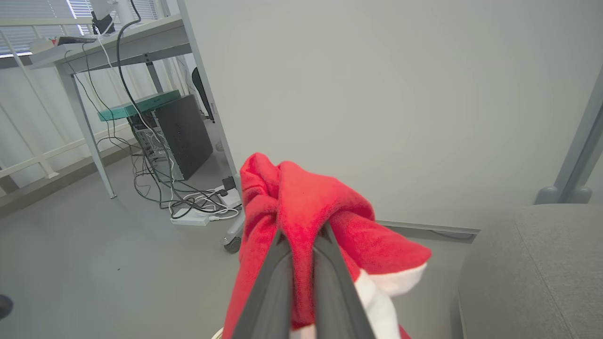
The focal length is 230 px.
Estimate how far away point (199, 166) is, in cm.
170.0
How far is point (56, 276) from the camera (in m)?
0.888
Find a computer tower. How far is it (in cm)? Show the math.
Location: (175, 120)
Opposite edges: (160, 106), (188, 178)
Size in pixels = √((188 − 160)² + (178 − 106)²) = 77 px
Physical size ≈ 47.1 cm
Distance from the camera = focal length × physical size ÷ size in pixels = 230 × 47.1 ÷ 77 = 140.7 cm
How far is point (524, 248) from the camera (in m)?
0.327
